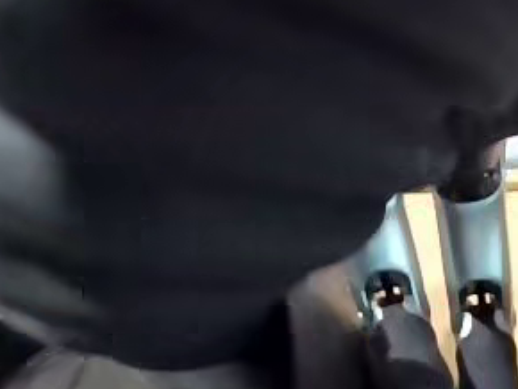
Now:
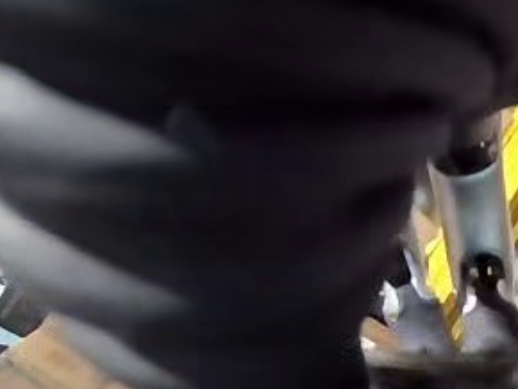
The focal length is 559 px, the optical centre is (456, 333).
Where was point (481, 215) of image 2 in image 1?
moved
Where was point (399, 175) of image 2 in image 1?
on the gripper
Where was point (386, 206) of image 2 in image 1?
on the gripper
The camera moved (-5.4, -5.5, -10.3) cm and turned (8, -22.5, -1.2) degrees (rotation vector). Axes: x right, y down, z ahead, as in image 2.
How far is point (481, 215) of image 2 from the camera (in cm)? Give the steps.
In image 1: it moved, so can't triangulate
Depth ~ 13.7 cm
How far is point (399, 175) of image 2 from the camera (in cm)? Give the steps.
In image 1: it moves with the camera, so can't triangulate
Depth ~ 6.8 cm
